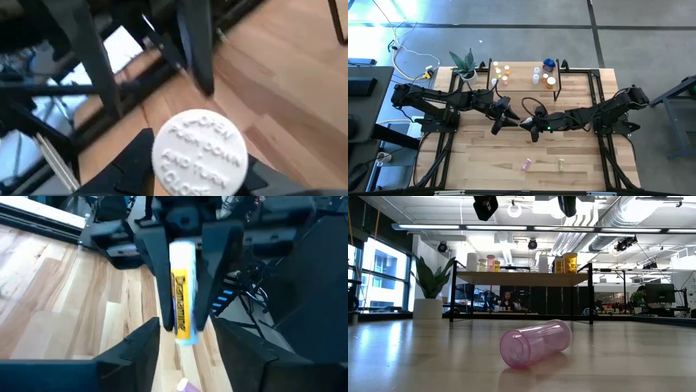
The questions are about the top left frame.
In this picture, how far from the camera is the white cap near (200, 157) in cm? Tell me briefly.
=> 6.6 centimeters, roughly.
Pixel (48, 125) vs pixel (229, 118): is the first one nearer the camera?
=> no
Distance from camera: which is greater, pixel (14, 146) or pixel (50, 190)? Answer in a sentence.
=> It would be pixel (14, 146).
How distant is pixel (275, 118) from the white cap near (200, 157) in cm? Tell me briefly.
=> Estimated: 35.2 centimeters.
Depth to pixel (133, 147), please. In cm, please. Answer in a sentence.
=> That's 8.4 centimeters.
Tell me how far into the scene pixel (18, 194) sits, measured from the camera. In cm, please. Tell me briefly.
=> Estimated at 63.0 centimeters.
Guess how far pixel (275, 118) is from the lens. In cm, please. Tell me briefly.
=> 39.1 centimeters from the camera.
